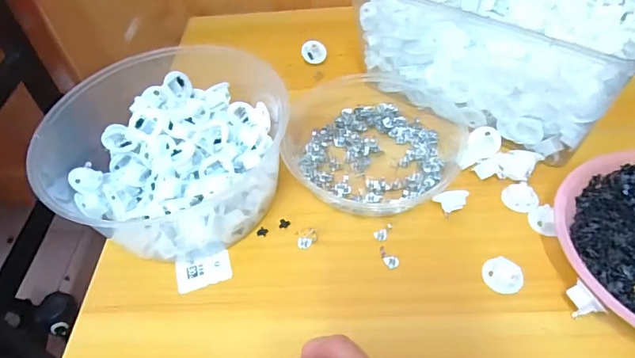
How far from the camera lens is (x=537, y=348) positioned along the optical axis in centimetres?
34.8

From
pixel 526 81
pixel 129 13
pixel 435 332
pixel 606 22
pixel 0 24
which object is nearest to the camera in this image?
pixel 435 332

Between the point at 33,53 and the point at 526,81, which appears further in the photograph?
the point at 33,53

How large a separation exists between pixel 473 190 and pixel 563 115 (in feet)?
0.35

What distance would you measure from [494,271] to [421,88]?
8.76 inches

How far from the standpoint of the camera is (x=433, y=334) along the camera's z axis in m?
0.37

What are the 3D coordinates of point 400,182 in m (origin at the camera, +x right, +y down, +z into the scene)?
(0.085, 0.004, 0.458)

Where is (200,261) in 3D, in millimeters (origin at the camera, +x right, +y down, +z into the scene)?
(-110, 78, 420)

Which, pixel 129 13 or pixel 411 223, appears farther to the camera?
pixel 129 13

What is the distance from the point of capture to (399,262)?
403 millimetres

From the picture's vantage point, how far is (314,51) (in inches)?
23.75

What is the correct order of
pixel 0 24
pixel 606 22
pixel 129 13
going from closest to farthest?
pixel 606 22 → pixel 0 24 → pixel 129 13

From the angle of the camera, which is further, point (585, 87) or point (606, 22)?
point (606, 22)

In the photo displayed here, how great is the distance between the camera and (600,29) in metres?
0.49

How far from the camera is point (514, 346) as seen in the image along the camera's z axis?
351mm

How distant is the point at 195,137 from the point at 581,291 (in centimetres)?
36.5

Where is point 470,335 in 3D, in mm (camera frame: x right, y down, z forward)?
(124, 126, 362)

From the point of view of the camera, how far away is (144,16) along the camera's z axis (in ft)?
2.49

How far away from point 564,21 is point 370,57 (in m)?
0.22

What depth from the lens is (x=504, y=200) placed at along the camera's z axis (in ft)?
1.43

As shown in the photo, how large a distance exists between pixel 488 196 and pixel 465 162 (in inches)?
1.65

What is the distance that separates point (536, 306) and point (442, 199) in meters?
0.12

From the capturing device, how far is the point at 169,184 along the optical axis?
42.2cm
